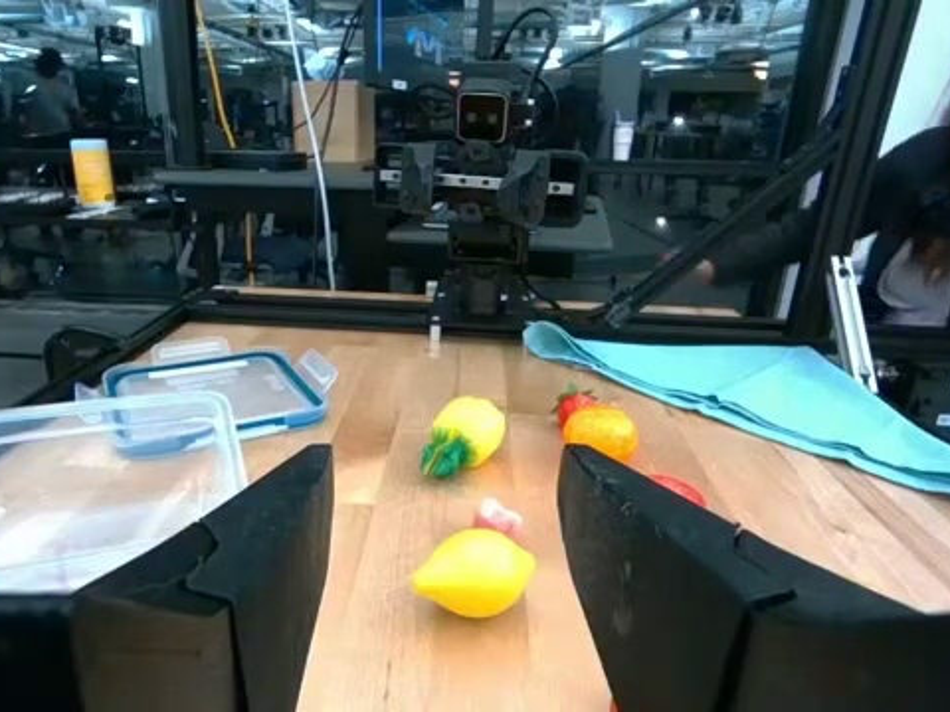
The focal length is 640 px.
Query: With only the camera's flash as light, would the lemon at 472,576 receive more flash light than the orange toy fruit at 598,428?
1: no
2: yes
Result: 2
Query: If the orange toy fruit at 598,428 were picked up and set down right beside the lemon, would it have moved mostly toward the camera or away from the camera?
1: toward the camera
2: away from the camera
Result: 1
